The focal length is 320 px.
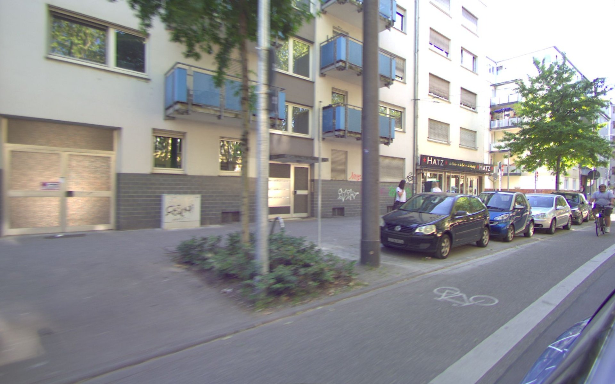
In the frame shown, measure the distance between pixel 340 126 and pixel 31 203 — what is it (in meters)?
10.2

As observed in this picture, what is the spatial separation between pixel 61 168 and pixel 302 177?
27.6ft

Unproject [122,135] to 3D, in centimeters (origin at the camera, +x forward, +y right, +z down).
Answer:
(935, -531, -149)

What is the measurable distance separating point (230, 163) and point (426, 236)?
9533mm

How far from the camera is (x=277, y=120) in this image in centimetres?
1116

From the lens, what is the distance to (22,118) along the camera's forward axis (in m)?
8.26

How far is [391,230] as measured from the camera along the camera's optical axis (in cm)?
743

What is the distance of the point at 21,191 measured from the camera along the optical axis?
8.30 metres

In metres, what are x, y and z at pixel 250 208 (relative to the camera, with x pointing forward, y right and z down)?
(11.94, -2.01, 0.74)

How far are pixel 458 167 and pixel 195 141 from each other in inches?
715

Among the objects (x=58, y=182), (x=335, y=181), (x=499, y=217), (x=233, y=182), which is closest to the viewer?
(x=58, y=182)

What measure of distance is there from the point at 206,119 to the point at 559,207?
13.6m

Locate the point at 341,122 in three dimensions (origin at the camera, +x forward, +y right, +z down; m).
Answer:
(13.00, 1.57, -2.59)

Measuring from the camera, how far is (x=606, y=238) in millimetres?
10485

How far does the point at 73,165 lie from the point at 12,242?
8.15 feet

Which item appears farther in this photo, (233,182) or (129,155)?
(233,182)

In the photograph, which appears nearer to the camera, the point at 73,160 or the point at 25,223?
the point at 25,223

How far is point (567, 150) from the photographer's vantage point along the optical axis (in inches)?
830

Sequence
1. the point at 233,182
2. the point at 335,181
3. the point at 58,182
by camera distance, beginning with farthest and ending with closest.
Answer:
the point at 335,181, the point at 233,182, the point at 58,182

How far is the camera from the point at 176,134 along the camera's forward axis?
34.0 ft

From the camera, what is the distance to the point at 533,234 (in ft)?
35.8

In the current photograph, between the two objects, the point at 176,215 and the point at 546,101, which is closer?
the point at 176,215

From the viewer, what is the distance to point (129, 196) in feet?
31.1
